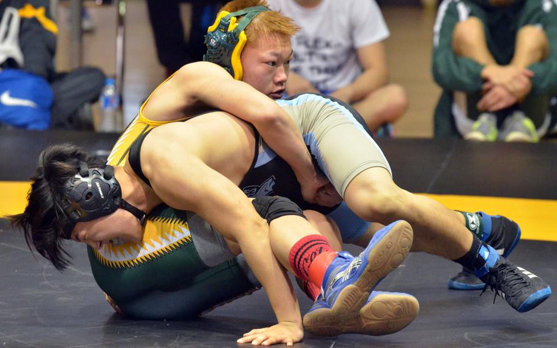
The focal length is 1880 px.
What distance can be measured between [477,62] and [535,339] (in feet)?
18.5

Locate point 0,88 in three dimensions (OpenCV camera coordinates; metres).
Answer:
(-1.53, -0.47, 10.33)

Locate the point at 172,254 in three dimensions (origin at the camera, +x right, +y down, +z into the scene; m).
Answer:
(-0.28, 0.21, 4.89)

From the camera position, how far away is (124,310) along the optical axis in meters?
5.04

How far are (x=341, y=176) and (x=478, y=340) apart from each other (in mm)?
720

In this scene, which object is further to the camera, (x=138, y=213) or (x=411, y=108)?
(x=411, y=108)

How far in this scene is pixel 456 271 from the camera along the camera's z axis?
6.09 m

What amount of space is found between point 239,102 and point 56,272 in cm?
120

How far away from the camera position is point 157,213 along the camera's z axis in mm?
5020

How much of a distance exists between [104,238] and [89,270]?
1.28m

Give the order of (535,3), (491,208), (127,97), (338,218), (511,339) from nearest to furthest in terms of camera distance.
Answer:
(511,339), (338,218), (491,208), (535,3), (127,97)

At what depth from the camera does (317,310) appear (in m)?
4.32

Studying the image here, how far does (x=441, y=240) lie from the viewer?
5.10 meters

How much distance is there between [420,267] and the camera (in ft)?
20.4

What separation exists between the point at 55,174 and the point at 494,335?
1.18 m

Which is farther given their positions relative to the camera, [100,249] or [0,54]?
[0,54]

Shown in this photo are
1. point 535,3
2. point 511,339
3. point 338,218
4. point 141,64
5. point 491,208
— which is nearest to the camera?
point 511,339

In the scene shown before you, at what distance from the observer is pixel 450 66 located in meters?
10.3

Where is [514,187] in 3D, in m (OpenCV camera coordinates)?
(1.05, 0.06, 8.38)

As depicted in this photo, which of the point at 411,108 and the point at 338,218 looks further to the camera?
the point at 411,108

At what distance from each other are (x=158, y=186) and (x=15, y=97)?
5.75m

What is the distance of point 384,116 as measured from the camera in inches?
415

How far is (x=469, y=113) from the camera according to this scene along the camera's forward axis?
10.4 meters
